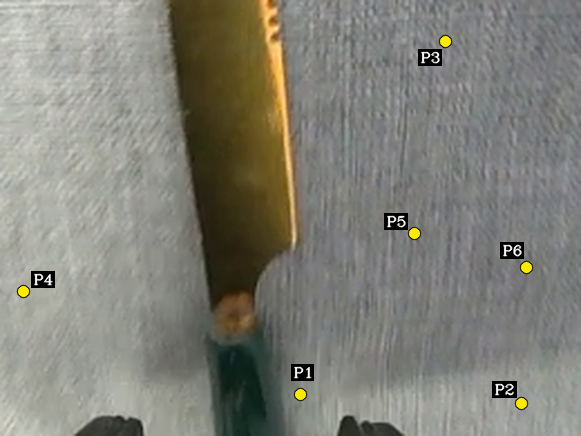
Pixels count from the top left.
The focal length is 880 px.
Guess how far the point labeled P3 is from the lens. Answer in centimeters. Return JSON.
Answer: {"result_cm": 13}
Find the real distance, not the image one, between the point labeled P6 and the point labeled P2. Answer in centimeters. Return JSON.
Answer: {"result_cm": 3}
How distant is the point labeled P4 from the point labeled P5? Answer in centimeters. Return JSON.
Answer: {"result_cm": 7}
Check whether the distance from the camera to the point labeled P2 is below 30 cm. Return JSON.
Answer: {"result": true}
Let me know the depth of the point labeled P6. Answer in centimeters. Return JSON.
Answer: {"result_cm": 15}
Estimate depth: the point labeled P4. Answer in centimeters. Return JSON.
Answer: {"result_cm": 15}
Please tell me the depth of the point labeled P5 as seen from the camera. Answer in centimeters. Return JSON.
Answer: {"result_cm": 15}
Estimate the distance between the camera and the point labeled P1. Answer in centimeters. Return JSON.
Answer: {"result_cm": 16}
